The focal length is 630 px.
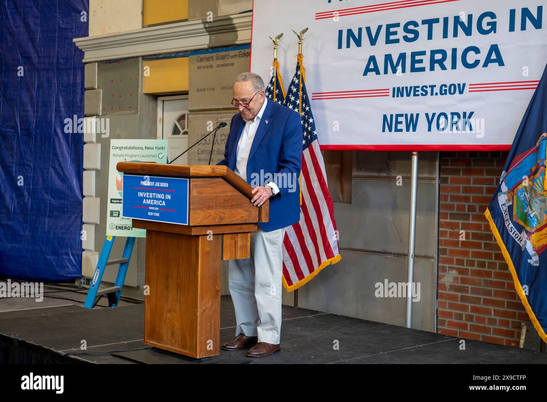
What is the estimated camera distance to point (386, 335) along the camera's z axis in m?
4.00

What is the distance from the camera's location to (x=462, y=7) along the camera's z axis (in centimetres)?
396

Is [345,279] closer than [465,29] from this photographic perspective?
No

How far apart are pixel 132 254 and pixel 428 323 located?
11.7 feet

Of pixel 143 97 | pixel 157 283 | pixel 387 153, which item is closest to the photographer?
pixel 157 283

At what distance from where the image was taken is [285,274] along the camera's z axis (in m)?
4.80

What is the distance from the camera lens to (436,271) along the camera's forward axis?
14.6 feet

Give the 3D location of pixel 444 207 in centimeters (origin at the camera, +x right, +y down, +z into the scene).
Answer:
(120, 5, 442)

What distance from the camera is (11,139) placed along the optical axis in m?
7.80

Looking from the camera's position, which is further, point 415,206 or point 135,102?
point 135,102

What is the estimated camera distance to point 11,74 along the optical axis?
780 cm

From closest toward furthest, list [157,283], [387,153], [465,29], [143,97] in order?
[157,283] < [465,29] < [387,153] < [143,97]

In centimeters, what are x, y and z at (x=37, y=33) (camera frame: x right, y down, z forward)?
(-284, -201, 758)

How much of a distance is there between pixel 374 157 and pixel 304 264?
3.17 feet

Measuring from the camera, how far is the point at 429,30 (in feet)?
13.4

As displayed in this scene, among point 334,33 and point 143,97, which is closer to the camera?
point 334,33

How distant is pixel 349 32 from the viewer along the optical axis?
14.8 ft

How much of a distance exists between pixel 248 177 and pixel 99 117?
4.28 m

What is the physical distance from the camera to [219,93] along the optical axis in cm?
592

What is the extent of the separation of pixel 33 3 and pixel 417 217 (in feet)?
18.3

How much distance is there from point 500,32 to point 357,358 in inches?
82.9

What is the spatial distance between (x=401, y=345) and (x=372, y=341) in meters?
0.19

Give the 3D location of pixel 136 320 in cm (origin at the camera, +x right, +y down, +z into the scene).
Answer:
(-94, 82, 433)
